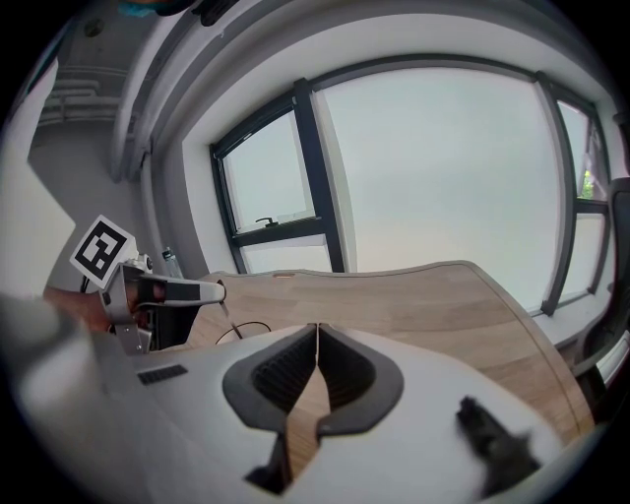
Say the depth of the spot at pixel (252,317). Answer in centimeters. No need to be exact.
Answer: 35
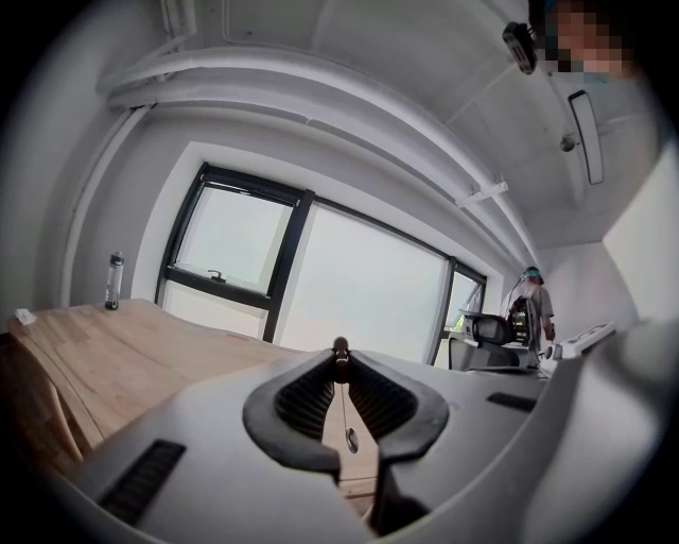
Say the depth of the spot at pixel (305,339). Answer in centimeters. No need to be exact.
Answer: 120
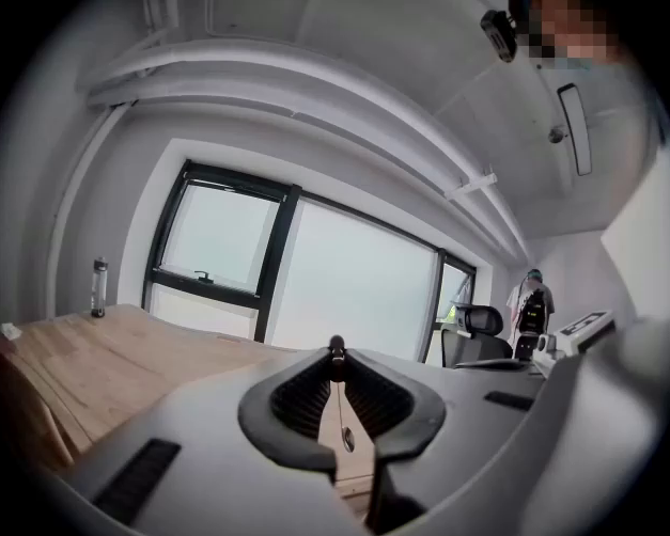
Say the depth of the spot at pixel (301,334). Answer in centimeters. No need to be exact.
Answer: 120
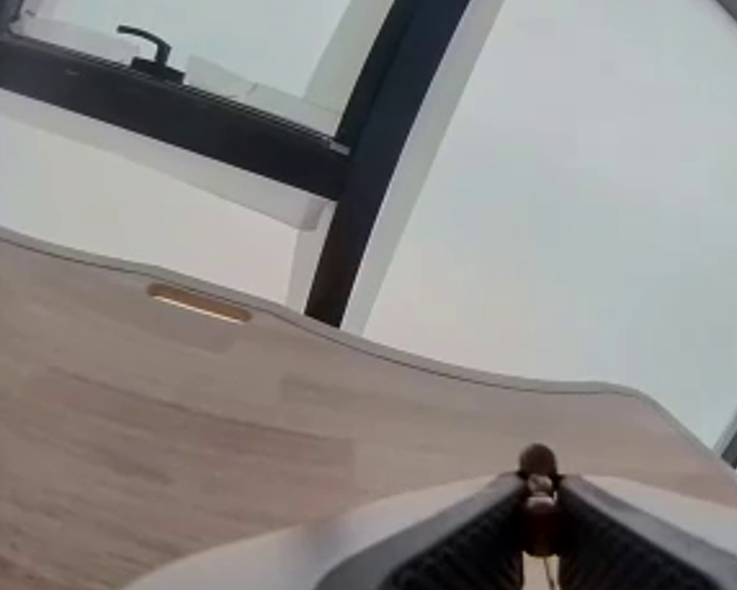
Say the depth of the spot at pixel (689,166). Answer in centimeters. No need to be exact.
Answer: 75
